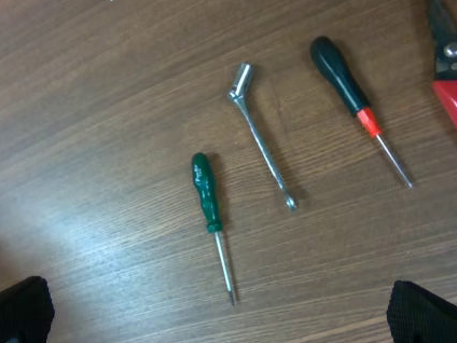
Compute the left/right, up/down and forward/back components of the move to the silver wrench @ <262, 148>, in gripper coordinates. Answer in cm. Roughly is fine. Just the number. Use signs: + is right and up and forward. (+4, -4, +22)
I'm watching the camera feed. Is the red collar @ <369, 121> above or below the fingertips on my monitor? above
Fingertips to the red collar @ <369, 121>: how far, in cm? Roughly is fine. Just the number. 24
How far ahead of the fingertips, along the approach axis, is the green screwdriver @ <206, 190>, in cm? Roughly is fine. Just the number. 20
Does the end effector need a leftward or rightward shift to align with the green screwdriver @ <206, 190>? left
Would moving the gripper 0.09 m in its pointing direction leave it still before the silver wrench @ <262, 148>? yes
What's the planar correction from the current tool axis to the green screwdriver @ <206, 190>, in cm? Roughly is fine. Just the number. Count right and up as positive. (-1, -8)
